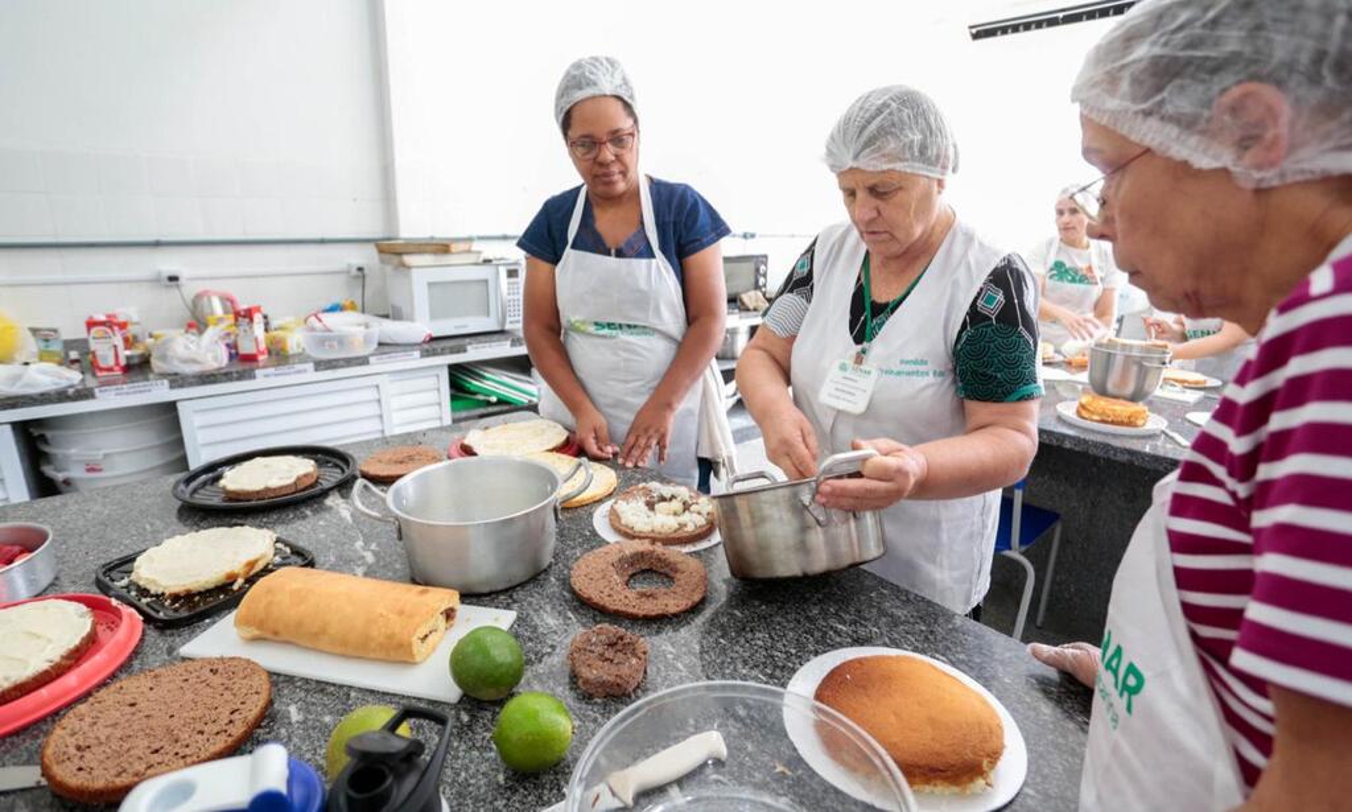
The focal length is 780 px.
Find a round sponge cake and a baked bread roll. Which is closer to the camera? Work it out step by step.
Round sponge cake: at (919, 720), depth ≈ 78.8 cm
Baked bread roll: at (346, 615), depth ≈ 91.1 cm
Comparison: 78.8 < 91.1
Closer to the camera: round sponge cake
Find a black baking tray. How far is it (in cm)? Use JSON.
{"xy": [189, 602], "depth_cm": 101.2}
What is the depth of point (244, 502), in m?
1.26
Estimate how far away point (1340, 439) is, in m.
0.45
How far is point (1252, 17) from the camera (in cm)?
57.3
